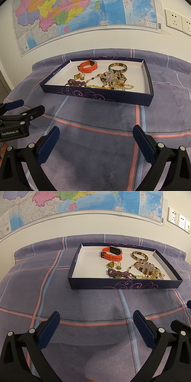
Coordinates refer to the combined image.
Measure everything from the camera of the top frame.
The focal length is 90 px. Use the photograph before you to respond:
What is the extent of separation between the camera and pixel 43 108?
0.147 meters

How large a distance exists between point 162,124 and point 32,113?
22.1 centimetres

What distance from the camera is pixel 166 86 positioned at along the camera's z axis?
0.189 metres

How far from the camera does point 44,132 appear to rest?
5.82 inches

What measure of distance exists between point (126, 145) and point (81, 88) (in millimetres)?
136

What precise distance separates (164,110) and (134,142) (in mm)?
93

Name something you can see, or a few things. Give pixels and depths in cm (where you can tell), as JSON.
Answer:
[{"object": "orange watch", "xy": [87, 66]}, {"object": "brown bangle", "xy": [118, 68]}, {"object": "shallow dark blue box", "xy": [95, 95], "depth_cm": 18.8}, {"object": "purple bead bracelet", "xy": [75, 82]}]

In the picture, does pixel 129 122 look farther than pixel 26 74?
No

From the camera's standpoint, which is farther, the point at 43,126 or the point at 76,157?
the point at 43,126

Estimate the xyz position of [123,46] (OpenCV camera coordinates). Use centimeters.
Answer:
(12.2, -21.4, 33.8)

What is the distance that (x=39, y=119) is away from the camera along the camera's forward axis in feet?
0.576

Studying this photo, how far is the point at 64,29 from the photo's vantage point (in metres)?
0.343

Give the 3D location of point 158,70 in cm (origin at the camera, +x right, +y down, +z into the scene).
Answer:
(21.6, -8.9, 24.6)

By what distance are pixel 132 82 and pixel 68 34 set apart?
1.248 ft

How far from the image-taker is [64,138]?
0.136 meters

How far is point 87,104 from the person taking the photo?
188 millimetres

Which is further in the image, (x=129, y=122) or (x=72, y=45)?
(x=72, y=45)

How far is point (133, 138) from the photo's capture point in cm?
11.8
